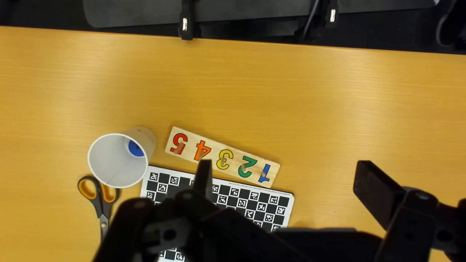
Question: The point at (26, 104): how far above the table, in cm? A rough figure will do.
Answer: Roughly 0 cm.

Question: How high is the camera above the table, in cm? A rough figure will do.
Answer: Roughly 48 cm.

